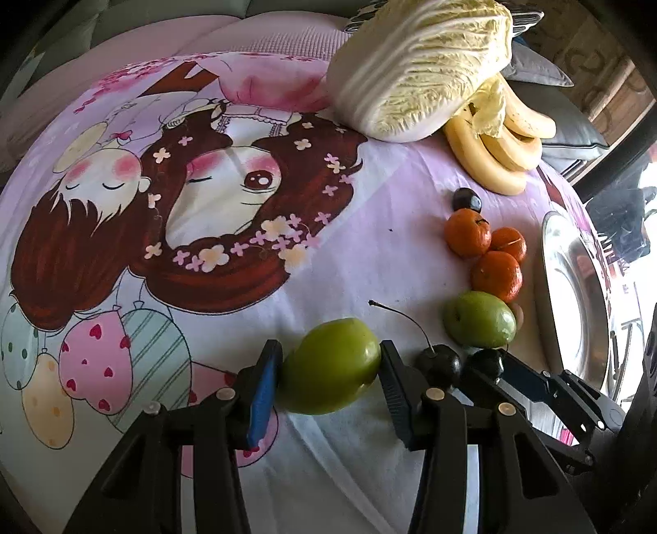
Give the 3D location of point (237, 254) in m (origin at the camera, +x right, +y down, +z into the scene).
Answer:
(-0.051, -0.016, 0.136)

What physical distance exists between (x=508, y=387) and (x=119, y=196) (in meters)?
0.319

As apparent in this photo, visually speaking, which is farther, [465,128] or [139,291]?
[465,128]

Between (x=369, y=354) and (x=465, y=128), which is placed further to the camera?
(x=465, y=128)

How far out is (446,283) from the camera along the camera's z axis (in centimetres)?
16.1

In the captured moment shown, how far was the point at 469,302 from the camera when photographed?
0.445ft

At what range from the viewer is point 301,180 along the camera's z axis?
0.536 feet

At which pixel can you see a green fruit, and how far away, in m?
(330, 367), 0.095 m

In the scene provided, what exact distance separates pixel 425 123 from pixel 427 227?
88 mm

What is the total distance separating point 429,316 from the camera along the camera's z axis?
0.150 m

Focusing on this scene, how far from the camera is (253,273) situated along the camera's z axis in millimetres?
135

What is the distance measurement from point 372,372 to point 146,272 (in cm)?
13.3

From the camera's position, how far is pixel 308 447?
0.356ft

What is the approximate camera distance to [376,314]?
0.143m

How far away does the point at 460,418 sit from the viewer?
0.201 feet

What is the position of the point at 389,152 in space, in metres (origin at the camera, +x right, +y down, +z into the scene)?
(0.054, -0.114, 0.194)

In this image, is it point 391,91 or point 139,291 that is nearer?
point 139,291

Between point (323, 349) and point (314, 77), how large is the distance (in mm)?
300

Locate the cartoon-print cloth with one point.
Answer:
(205, 246)
